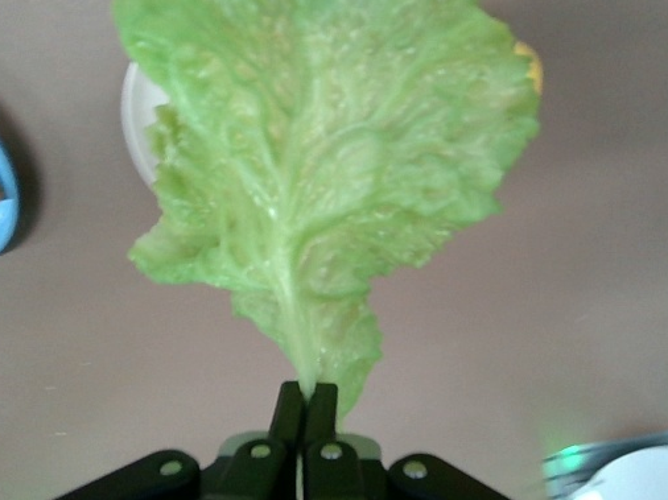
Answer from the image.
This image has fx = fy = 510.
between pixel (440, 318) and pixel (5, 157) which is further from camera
pixel (440, 318)
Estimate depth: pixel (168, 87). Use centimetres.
about 14.4 centimetres
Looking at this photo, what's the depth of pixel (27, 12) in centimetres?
about 38.3 centimetres
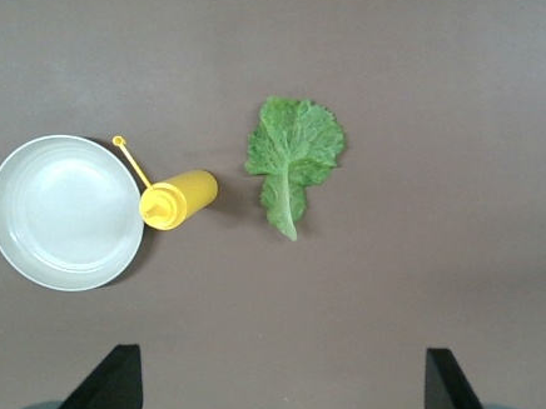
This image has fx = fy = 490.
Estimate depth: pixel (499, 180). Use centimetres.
about 57.9 centimetres
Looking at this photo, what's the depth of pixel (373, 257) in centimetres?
about 61.5 centimetres
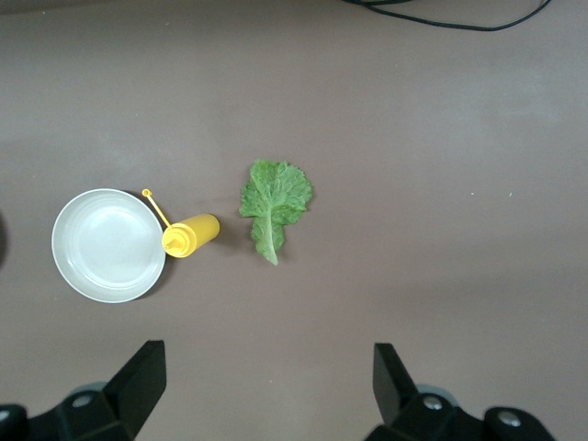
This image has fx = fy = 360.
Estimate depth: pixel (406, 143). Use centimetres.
about 59.3 centimetres
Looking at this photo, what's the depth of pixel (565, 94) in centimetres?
about 57.7 centimetres
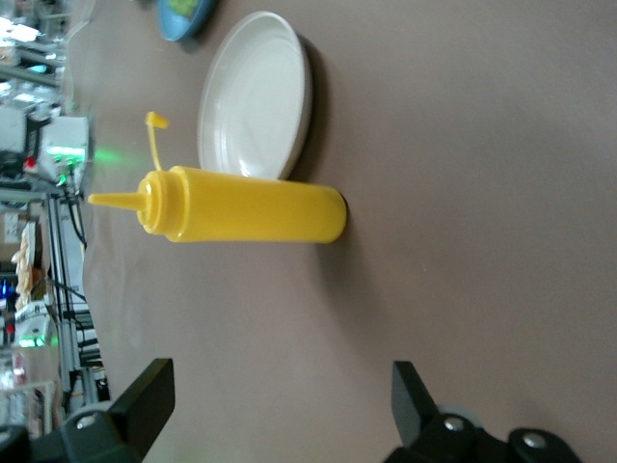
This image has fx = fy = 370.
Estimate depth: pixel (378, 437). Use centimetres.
about 26.7 centimetres
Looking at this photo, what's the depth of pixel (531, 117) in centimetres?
about 20.2 centimetres
